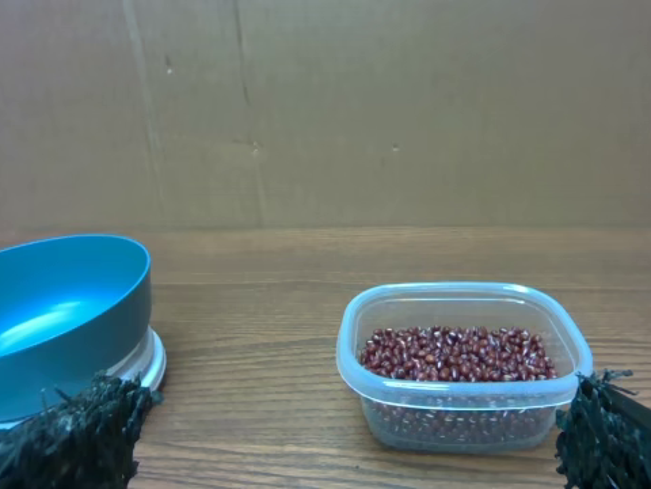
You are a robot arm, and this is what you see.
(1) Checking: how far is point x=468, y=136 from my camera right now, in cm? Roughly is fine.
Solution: around 57 cm
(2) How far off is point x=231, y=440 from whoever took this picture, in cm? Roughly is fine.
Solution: around 32 cm
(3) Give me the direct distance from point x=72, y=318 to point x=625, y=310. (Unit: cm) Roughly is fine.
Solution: around 52 cm
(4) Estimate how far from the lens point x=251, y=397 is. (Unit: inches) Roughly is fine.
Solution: around 14 in
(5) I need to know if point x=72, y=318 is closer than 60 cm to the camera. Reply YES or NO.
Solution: YES
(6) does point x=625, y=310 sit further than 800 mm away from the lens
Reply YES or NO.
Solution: NO
